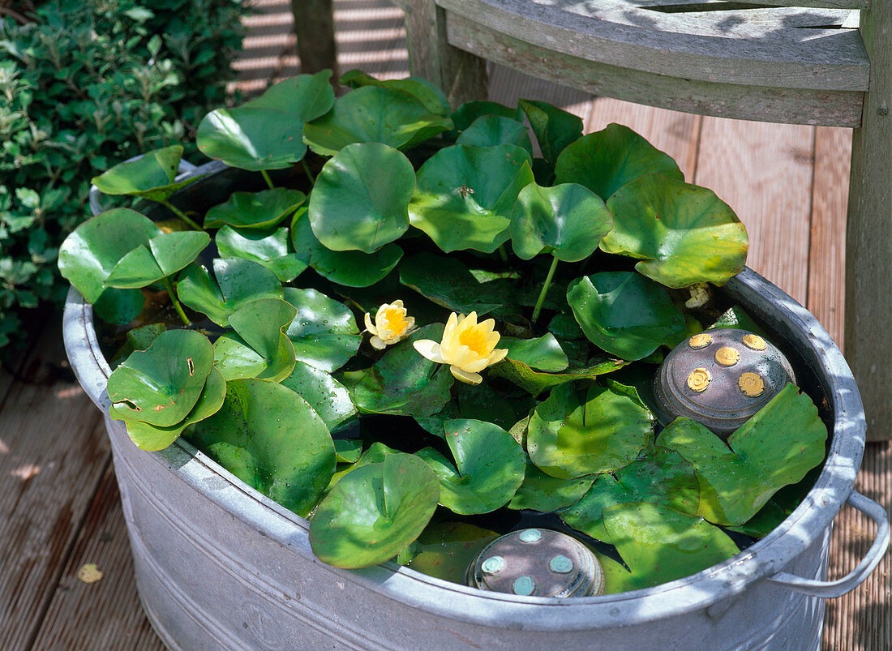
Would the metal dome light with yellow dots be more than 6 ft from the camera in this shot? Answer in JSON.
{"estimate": false}
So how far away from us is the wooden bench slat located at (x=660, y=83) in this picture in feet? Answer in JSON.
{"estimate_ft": 4.4}
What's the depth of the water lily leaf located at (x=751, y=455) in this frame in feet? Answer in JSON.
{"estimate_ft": 3.7}
